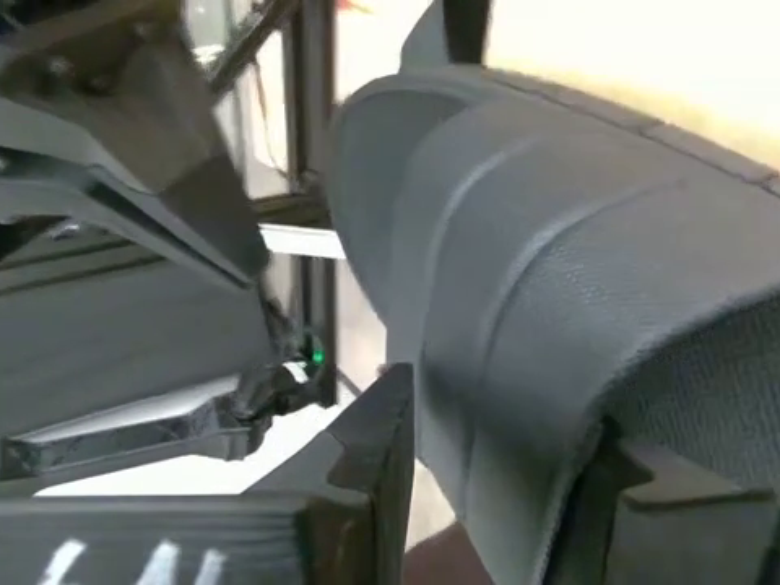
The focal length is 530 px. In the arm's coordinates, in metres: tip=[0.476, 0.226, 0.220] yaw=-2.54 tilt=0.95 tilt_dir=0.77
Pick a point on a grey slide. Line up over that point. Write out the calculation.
Grey slide: pixel (610, 277)
Where the gripper would land: (665, 284)
Error right in the picture ≈ 0.027 m (as if seen from straight overhead; perspective puts the point's pixel left of the landing spot)
Error up in the picture ≈ 0.035 m
Picture right, in the arm's axes = (cos(yaw), sin(yaw)) = (cos(-2.54), sin(-2.54)) = (-0.824, -0.566)
Picture up, in the arm's axes = (-sin(yaw), cos(yaw)) = (0.566, -0.824)
Move = error right · picture right + error up · picture up = 0.027 · (-0.824, -0.566) + 0.035 · (0.566, -0.824) = (-0.002, -0.044) m
New position = tip + move = (0.476, 0.226) + (-0.002, -0.044) = (0.474, 0.182) m
Distance to move = √((-0.002)² + (-0.044)²) = 0.044 m
Lined up to begin with (within 0.02 m)? 0.044 ≥ 0.02, so no
